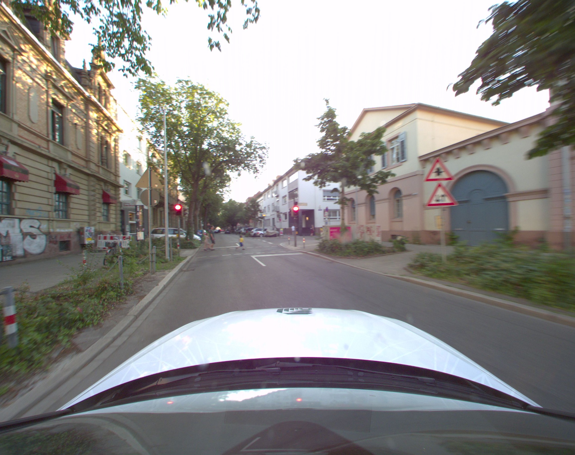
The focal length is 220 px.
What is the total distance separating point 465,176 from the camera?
1163 cm

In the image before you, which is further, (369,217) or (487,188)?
(369,217)

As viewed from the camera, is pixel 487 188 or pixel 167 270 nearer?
pixel 167 270

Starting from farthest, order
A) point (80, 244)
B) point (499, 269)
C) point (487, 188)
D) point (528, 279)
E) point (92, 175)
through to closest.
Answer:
point (92, 175) → point (80, 244) → point (487, 188) → point (499, 269) → point (528, 279)

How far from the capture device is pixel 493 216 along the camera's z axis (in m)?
10.5

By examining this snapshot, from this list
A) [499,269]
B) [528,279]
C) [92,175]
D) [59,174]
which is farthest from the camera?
[92,175]

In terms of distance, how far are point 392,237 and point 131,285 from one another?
51.4 feet

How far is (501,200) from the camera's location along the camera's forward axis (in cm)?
1022

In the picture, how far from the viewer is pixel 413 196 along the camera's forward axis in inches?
550

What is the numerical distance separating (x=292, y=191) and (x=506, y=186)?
2818 cm

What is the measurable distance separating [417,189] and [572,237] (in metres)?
6.87

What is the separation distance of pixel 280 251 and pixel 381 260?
666 centimetres

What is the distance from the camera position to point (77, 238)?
41.6 feet

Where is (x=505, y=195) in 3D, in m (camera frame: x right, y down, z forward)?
(9.75, -1.40, 9.82)

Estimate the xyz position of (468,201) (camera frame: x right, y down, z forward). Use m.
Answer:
(9.46, -1.28, 11.52)

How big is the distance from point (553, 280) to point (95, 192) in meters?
21.4

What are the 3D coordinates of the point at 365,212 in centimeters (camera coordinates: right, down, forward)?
(635, -118, 1855)

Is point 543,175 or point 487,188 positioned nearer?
point 543,175

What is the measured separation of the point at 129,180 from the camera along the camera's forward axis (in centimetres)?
2112

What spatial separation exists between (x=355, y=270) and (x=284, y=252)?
6.82m

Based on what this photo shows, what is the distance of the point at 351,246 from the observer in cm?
1092

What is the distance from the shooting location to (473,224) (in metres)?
11.4

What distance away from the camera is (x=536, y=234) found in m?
8.92
